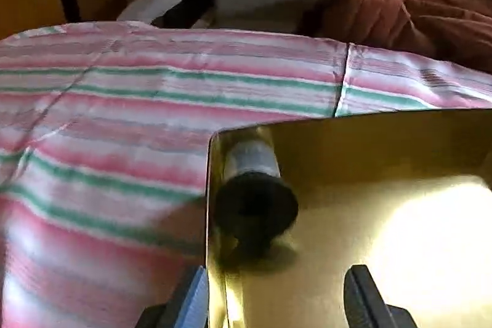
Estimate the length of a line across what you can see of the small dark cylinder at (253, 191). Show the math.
Actual size ≈ 5.1 cm
Edge pixels: (213, 211), (282, 178)
Apparent size = √((282 − 213)² + (211 − 178)²) = 76 px
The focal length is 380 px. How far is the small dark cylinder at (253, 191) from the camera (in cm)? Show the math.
Depth = focal length × actual size ÷ apparent size = 380 × 5.1 ÷ 76 = 25.5 cm
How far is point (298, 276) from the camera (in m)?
0.260
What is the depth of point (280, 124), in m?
0.294
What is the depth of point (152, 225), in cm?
29.3
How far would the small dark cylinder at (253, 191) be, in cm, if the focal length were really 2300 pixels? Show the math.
Depth = focal length × actual size ÷ apparent size = 2300 × 5.1 ÷ 76 = 154.3 cm
